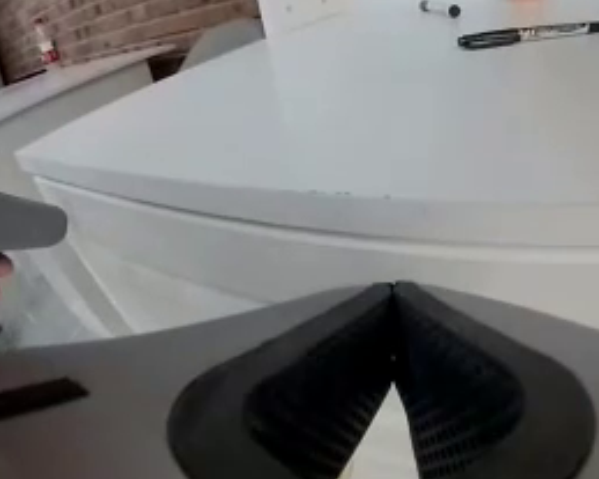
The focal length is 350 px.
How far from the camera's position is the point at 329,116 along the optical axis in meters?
0.153

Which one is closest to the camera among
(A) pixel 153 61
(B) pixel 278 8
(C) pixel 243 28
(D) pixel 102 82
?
(B) pixel 278 8

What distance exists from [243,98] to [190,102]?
49 millimetres

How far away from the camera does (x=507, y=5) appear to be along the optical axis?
34.8 centimetres

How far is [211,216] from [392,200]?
0.075 meters

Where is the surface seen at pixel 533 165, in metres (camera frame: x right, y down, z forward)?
(0.079, -0.021, 0.101)

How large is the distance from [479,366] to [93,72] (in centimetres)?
100.3

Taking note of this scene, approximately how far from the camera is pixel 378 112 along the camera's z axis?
5.73 inches

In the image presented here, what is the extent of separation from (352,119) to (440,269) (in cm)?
7.5

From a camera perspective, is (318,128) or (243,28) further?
(243,28)

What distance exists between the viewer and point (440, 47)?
0.222 metres

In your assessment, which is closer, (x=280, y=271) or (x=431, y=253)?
(x=431, y=253)

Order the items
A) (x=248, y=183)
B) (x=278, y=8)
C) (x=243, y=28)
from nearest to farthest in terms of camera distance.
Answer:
(x=248, y=183) → (x=278, y=8) → (x=243, y=28)

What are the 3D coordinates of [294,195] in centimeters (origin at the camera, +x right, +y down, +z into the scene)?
(-0.2, -1.5, 12.4)

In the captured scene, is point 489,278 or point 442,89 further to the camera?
point 442,89

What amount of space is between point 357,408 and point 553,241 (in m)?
0.073

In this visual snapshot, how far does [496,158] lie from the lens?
10.8 centimetres

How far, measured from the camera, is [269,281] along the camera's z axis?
0.149 meters

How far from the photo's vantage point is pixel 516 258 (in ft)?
0.303

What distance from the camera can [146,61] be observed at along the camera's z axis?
2.949 feet

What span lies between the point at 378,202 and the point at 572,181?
6.1 centimetres

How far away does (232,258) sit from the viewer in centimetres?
15.2

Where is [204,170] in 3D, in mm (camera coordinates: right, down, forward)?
(-39, -27, 146)
